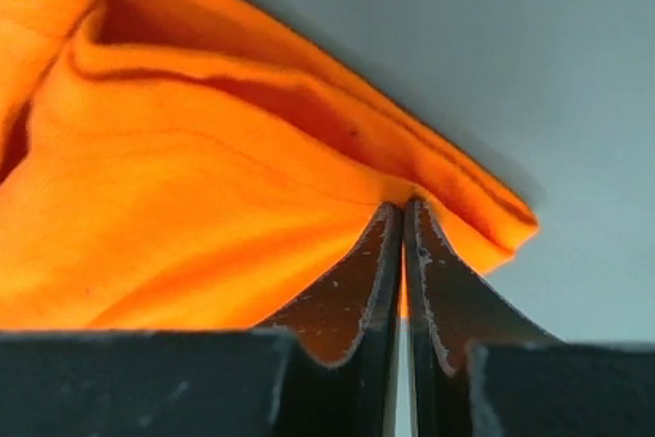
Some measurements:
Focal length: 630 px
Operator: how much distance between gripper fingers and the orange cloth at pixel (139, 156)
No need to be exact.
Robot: 6 centimeters
